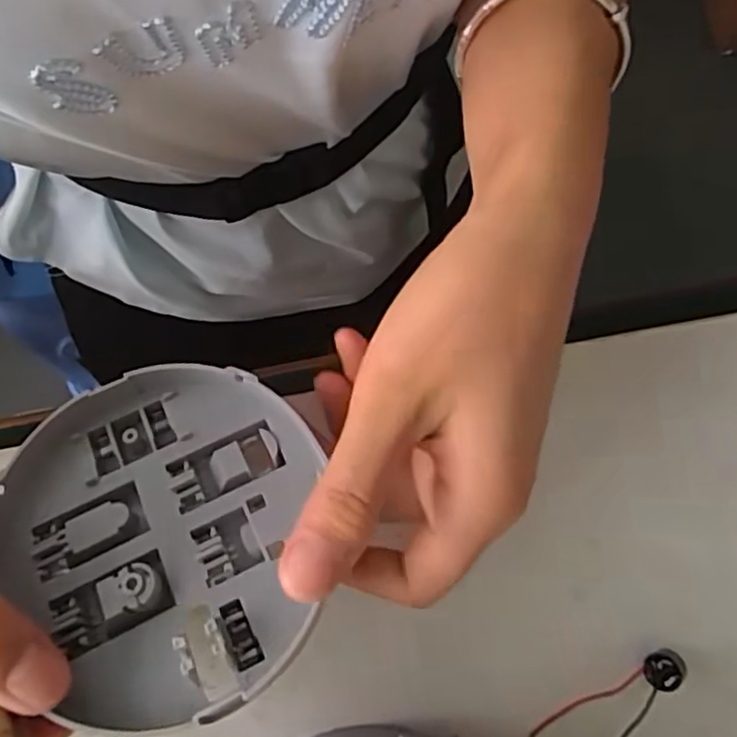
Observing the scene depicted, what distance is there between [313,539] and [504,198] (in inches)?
4.13

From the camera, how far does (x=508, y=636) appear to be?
0.256 metres

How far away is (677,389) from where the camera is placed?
27.9cm

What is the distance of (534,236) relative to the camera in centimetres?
18.4

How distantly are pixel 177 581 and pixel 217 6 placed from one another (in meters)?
0.166

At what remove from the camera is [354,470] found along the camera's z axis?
0.177 meters

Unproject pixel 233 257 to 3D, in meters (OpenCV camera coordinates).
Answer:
(-0.076, -0.062, 0.365)

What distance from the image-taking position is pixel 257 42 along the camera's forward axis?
20.0 cm

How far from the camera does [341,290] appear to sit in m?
0.439

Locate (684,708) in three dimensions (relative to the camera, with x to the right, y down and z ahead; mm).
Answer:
(111, 120, 263)

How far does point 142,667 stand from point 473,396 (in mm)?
118

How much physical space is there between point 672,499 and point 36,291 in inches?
20.08

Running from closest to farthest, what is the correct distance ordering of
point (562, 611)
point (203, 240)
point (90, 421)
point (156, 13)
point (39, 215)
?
point (156, 13), point (90, 421), point (562, 611), point (203, 240), point (39, 215)

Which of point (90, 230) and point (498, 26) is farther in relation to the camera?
point (90, 230)

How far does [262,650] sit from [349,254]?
250 mm

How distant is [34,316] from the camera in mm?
596

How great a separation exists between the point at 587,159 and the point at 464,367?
0.247 feet

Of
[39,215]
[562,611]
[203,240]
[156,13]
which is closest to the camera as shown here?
[156,13]

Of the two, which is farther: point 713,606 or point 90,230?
point 90,230

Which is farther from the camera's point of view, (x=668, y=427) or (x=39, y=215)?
(x=39, y=215)

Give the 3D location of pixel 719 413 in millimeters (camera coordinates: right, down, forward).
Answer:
(134, 16, 276)

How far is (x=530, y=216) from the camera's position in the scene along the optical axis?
184 mm

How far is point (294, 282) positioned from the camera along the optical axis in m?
0.406
